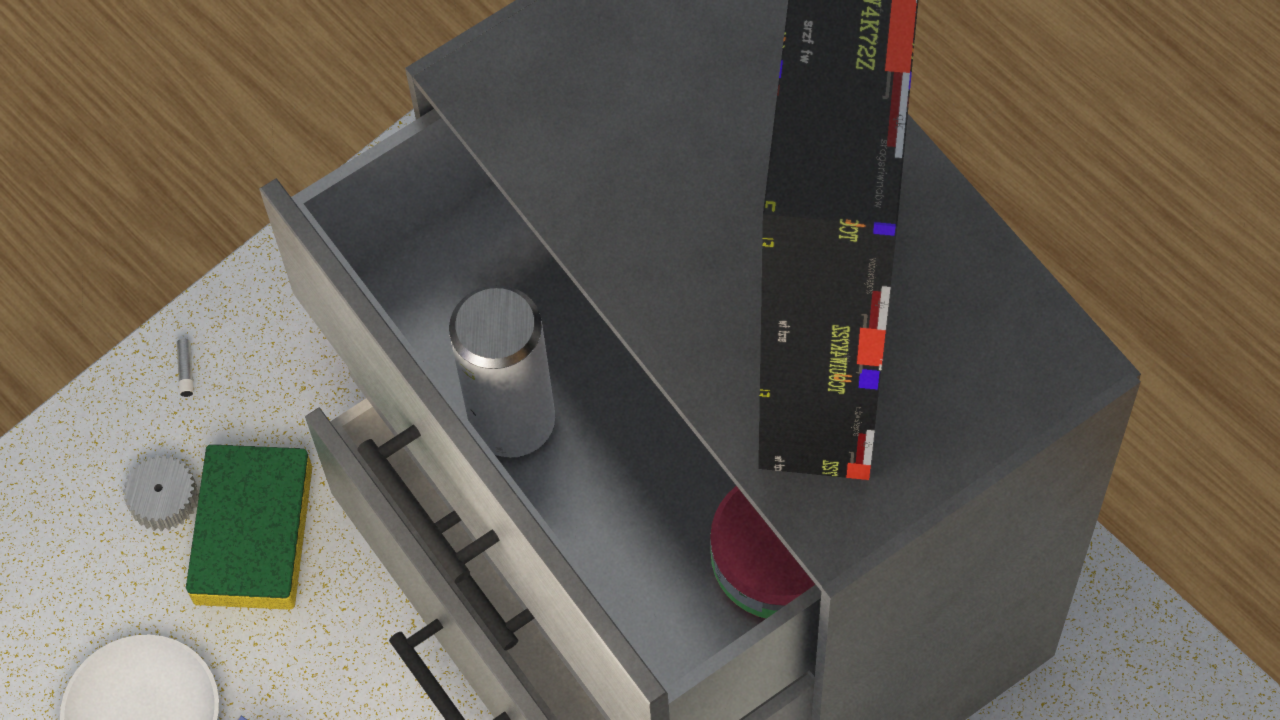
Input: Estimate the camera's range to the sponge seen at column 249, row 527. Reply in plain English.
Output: The z-distance from the camera to the sponge seen at column 249, row 527 is 1.93 m.
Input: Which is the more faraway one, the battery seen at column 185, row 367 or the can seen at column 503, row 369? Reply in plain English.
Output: Comparing how far the battery seen at column 185, row 367 and the can seen at column 503, row 369 are from the camera, the farther is the battery.
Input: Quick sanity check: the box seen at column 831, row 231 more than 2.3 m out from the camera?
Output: no
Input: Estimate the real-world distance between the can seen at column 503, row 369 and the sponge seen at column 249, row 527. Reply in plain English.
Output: The Euclidean distance from the can seen at column 503, row 369 to the sponge seen at column 249, row 527 measures 0.46 m.
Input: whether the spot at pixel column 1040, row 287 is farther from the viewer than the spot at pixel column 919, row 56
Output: no
